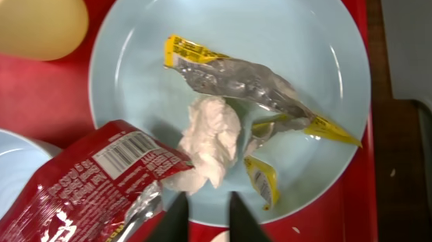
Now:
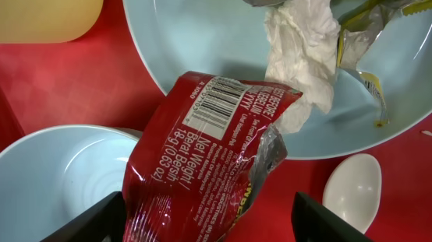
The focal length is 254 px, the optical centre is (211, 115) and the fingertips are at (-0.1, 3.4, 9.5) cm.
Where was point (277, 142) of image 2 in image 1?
[158, 197]
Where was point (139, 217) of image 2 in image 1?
[22, 220]
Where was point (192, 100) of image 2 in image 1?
[108, 142]
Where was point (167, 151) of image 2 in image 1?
[70, 174]
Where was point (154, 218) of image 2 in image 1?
[34, 224]
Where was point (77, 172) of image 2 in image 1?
out of view
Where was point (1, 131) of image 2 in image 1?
out of view
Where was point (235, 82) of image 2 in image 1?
[149, 140]
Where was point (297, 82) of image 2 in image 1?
[198, 156]
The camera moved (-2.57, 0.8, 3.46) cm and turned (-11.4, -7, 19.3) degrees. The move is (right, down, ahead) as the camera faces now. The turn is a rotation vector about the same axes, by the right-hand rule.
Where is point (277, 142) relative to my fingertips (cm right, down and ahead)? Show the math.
Same point in image 1: (158, 197)
Lens distortion: small
With the camera's turn undone = (158, 197) rotated by (11.4, 7, -19.3) degrees = (211, 151)
Disparity in x = 211 − 277 = -66 px
Pixels from centre = 211 − 211 = 0 px
Depth = (focal length × move right − pixels from centre × move ahead) / disparity = (254 × (-2.57) − 0 × 3.46) / (-66) = (-652.78 − 0) / (-66) = -652.78 / (-66) = 9.9 cm
Right of the camera = (x − centre x) × depth / focal length = (277 − 211) × 9.9 / 254 = 2.6 cm
Down from the camera = (y − centre y) × depth / focal length = (142 − 115) × 9.9 / 254 = 1.1 cm
From the fingertips = (right, down, depth) − fingertips = (2.6, 1.1, 9.9) − (-0.1, 3.4, 9.5) = (2.7, -2.3, 0.4) cm
Is that point where the fingertips would close? no
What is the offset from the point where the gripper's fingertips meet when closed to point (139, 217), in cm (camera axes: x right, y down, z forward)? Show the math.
Same point in image 1: (22, 220)
Lens distortion: small
With the camera's turn undone = (22, 220) rotated by (11.4, 7, -19.3) degrees = (108, 203)
Disparity in x = 108 − 139 = -31 px
Pixels from centre = 108 − 211 = -103 px
Depth = (focal length × move right − pixels from centre × move ahead) / disparity = (254 × (-2.57) − (-103) × 3.46) / (-31) = (-652.78 − (-356.38)) / (-31) = -296.4 / (-31) = 9.6 cm
Right of the camera = (x − centre x) × depth / focal length = (139 − 211) × 9.6 / 254 = -2.7 cm
Down from the camera = (y − centre y) × depth / focal length = (217 − 115) × 9.6 / 254 = 3.9 cm
From the fingertips = (right, down, depth) − fingertips = (-2.7, 3.9, 9.6) − (-0.1, 3.4, 9.5) = (-2.6, 0.5, 0.1) cm
Is that point where the fingertips would close? maybe
